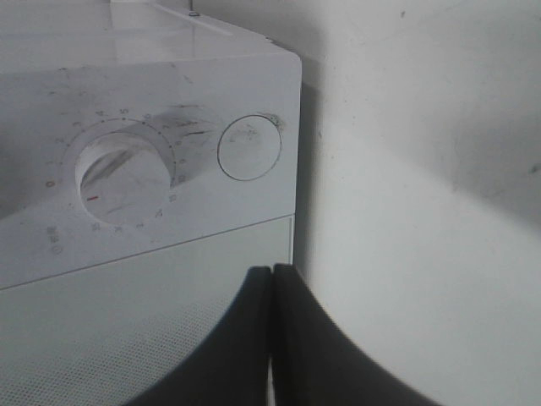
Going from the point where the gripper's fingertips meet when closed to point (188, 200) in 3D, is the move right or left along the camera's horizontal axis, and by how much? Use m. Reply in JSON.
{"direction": "left", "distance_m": 0.041}

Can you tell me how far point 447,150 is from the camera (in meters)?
0.157

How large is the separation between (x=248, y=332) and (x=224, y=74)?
13.9 cm

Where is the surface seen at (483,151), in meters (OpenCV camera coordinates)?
(0.072, -0.012, 0.144)

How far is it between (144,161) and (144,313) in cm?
9.7

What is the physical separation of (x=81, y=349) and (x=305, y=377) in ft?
0.639

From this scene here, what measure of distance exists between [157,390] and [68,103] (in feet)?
0.458

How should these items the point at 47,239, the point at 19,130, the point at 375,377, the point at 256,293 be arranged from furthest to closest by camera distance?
1. the point at 47,239
2. the point at 19,130
3. the point at 256,293
4. the point at 375,377

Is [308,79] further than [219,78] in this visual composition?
Yes

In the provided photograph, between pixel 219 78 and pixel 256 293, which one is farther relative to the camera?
pixel 219 78

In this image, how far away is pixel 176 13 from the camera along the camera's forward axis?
1.200ft

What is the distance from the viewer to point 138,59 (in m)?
0.182

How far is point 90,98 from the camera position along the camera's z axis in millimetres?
173

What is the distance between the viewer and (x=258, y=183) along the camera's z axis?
22.6 cm

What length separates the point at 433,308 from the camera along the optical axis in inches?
7.07

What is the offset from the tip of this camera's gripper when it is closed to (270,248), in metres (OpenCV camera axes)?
(0.000, 0.005, 0.130)

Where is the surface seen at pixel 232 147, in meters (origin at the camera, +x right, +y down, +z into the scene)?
(-0.019, -0.019, 0.210)

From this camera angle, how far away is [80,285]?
20.6 centimetres

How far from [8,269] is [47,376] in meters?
0.070

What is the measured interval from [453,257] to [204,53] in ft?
0.456

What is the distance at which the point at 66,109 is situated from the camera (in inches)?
6.72

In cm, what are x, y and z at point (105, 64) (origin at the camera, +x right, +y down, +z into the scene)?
(-6.6, -4.9, 17.1)

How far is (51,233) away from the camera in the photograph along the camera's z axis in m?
0.188

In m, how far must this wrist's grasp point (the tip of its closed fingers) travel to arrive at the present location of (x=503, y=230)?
0.082

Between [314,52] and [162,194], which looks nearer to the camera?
[162,194]

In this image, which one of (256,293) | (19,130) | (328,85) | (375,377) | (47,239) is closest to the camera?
(375,377)

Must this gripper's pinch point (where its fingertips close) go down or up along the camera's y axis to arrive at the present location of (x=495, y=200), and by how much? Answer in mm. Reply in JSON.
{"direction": "up", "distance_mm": 26}
